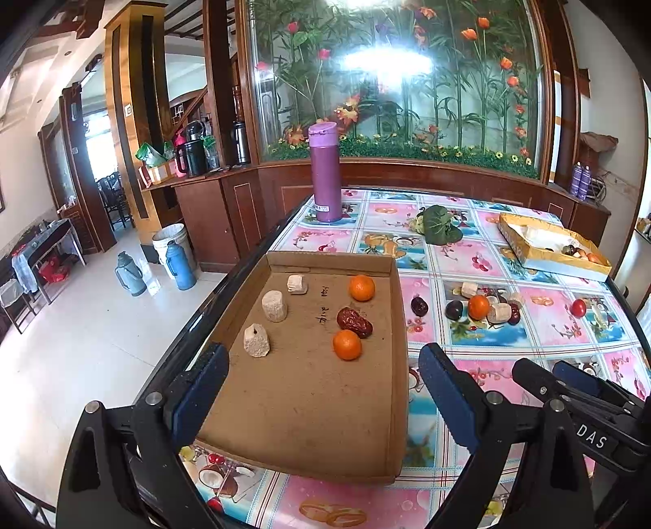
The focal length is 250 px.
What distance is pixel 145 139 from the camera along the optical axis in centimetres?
139.4

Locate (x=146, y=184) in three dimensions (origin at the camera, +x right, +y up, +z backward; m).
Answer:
(-1.374, 0.691, -1.486)

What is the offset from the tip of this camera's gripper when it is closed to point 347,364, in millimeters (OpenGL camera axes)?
(25, -64, -129)

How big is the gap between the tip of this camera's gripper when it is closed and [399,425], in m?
0.122

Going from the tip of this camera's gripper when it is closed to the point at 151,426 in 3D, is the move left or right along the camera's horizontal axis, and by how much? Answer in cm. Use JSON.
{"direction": "left", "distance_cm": 5.1}

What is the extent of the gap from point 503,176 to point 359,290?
1357 mm

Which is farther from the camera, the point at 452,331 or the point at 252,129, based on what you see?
the point at 252,129

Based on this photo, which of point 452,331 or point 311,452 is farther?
point 452,331

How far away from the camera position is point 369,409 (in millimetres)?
214

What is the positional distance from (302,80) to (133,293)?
197.1 centimetres

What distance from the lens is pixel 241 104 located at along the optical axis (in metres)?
1.259

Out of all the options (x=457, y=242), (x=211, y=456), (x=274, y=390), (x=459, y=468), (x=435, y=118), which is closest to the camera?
(x=459, y=468)

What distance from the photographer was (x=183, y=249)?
5.195 feet

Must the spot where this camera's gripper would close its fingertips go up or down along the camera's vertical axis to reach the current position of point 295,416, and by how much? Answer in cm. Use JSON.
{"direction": "down", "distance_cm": 10.4}

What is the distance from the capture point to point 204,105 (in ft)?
4.706

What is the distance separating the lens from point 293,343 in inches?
11.36

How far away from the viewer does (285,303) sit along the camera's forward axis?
32.7 cm

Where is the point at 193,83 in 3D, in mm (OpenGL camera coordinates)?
(-1541, 2238, -1987)

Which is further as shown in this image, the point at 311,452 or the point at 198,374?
the point at 311,452

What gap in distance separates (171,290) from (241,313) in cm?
171.3

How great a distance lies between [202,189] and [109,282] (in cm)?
159.7

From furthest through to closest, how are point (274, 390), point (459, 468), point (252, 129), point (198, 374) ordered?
point (252, 129) → point (274, 390) → point (459, 468) → point (198, 374)

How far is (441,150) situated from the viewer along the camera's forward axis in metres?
1.179

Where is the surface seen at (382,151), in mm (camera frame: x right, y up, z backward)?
(328, 693, -1272)

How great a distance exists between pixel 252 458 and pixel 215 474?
0.135 feet

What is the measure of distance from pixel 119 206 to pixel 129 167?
2348mm

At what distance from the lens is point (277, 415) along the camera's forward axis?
214 millimetres
